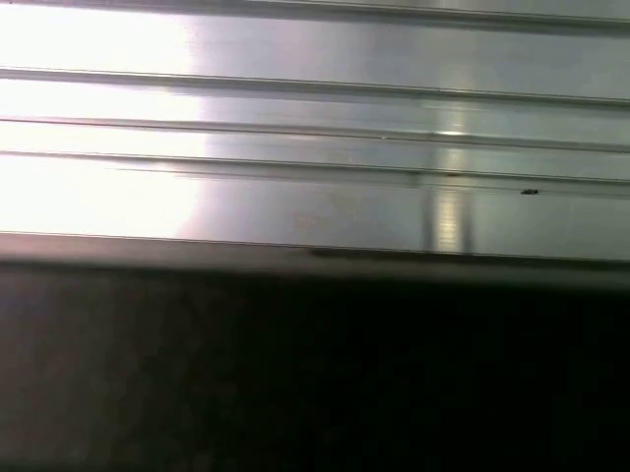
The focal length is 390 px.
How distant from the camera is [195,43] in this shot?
190 millimetres

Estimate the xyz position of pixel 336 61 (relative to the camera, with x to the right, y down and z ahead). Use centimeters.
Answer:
(1.1, -8.8, 19.1)

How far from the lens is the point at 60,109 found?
0.195 metres

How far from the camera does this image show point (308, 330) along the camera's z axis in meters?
0.123

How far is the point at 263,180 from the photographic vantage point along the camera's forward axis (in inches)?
7.90

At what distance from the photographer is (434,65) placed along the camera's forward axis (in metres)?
0.192

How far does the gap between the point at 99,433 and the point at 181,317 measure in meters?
0.045

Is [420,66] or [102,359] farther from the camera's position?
[420,66]

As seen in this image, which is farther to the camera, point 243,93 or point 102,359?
point 243,93

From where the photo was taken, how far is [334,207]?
7.94 inches

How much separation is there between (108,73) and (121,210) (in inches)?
2.69

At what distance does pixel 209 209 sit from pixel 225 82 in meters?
0.064

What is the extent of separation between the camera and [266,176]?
0.201m

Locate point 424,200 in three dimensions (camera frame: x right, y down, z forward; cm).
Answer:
(5.8, -2.1, 20.2)

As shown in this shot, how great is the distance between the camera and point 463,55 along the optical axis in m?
0.192

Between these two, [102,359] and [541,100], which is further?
[541,100]

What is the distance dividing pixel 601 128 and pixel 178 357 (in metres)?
0.226

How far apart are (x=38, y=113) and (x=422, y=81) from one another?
193 mm

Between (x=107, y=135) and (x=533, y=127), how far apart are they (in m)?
0.217

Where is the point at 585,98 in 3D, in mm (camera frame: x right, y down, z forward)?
(137, -71, 194)

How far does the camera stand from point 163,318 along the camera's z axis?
0.123m
